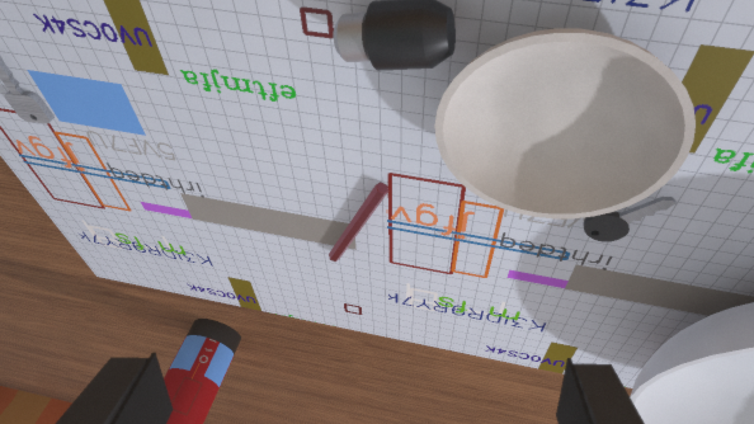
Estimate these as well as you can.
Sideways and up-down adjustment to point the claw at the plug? Right 0.5 cm / up 4.8 cm.
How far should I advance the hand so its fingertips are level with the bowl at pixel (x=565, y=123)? 11.4 cm.
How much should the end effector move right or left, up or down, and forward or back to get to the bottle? Left 15.6 cm / down 24.4 cm / forward 19.4 cm.
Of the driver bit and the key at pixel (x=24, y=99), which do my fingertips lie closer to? The driver bit.
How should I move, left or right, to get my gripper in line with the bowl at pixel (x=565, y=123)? Right.
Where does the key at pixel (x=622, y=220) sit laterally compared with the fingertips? Right 10.5 cm.
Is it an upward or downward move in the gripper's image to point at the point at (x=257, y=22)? Up.
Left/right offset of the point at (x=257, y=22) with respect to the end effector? Left 5.2 cm.
